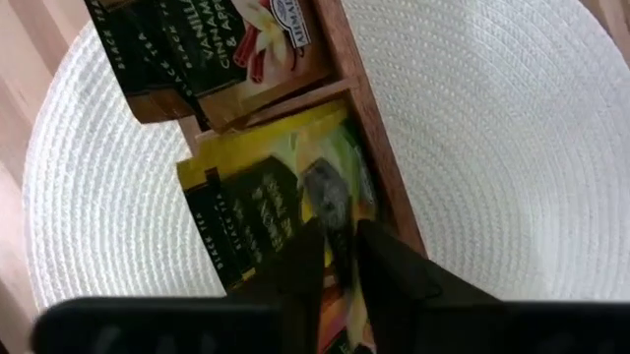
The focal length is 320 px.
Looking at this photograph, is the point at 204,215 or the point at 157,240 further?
the point at 157,240

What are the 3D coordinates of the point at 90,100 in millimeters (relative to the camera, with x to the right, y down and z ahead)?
(-128, -45, 178)

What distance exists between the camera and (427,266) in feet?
0.234

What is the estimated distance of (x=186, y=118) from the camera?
0.122 m

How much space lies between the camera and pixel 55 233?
0.190m

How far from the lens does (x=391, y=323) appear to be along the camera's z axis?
0.237 feet

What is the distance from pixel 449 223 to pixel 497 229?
0.028m

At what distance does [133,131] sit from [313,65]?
4.46 inches

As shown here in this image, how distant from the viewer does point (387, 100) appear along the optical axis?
0.570 feet

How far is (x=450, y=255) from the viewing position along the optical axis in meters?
0.186

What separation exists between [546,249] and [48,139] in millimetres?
296

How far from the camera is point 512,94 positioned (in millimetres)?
172

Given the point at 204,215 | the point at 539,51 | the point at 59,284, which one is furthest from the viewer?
the point at 59,284

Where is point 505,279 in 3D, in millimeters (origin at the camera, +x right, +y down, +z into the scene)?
(111, 59, 187)

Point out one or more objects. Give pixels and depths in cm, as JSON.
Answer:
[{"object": "yellow-green sachet", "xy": [262, 212], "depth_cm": 12.3}]

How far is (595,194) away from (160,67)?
0.740ft

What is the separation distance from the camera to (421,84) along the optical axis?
0.172 m
